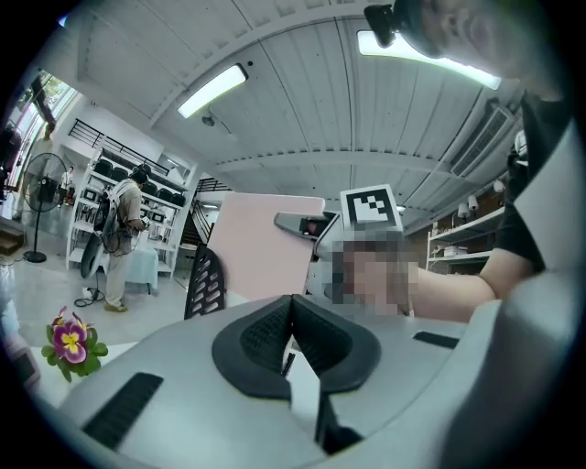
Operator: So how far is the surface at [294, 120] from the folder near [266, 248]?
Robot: 2153 mm
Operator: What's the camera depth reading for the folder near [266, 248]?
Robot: 236 mm
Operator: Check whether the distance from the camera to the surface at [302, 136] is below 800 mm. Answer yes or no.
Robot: No
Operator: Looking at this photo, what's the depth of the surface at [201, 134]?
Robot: 2100 mm
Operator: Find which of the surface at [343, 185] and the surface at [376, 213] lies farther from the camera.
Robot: The surface at [343, 185]
